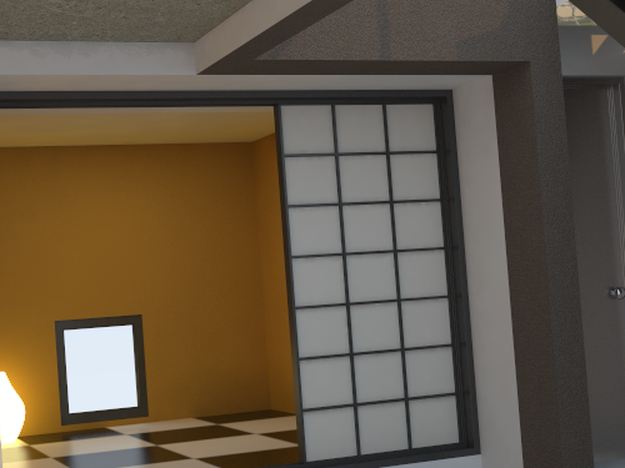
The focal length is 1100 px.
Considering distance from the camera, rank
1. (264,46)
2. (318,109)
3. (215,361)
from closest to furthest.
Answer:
(264,46) → (318,109) → (215,361)

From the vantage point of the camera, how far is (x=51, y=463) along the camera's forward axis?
6.20m

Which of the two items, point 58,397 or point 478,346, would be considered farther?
point 58,397

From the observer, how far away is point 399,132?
19.6 ft

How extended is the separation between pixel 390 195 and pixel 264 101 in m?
0.85

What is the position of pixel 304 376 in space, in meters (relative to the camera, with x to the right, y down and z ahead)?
(-0.04, 0.72, 5.62)

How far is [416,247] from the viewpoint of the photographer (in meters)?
5.95

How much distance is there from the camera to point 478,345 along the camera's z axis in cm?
588

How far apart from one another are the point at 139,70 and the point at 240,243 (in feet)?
12.0

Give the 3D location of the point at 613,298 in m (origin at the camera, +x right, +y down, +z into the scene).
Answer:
(1.57, 0.35, 6.01)

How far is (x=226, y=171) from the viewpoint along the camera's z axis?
27.6 feet

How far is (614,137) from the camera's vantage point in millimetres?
6079

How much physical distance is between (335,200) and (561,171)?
113 cm

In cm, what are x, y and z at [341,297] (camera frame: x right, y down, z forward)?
(15, 33, 574)

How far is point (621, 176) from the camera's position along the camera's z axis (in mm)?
6059

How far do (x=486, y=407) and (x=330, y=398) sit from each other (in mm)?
826

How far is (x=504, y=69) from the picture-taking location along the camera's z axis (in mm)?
5537

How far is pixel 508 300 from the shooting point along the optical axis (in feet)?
18.5

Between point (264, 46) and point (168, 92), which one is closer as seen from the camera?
point (264, 46)

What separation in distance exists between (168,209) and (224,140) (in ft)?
2.21

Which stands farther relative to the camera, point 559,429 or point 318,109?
point 318,109

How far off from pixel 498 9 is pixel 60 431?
4.35 meters

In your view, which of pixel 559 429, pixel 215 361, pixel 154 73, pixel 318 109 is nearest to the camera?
pixel 154 73
